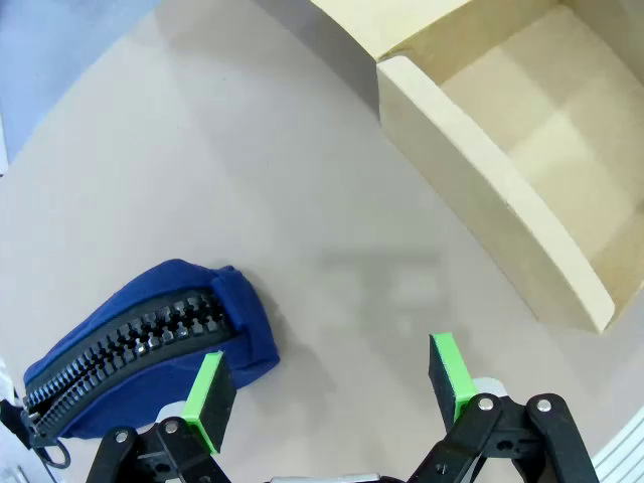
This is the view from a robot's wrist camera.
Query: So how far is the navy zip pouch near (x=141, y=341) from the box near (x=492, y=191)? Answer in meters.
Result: 0.196 meters
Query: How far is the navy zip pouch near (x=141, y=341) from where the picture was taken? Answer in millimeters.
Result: 171 millimeters
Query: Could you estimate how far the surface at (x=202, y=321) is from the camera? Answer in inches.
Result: 7.1 inches
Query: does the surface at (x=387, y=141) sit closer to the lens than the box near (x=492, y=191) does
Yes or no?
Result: no
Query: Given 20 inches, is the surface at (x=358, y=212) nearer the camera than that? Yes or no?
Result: yes
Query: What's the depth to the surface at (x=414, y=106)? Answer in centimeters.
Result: 17.8 centimeters
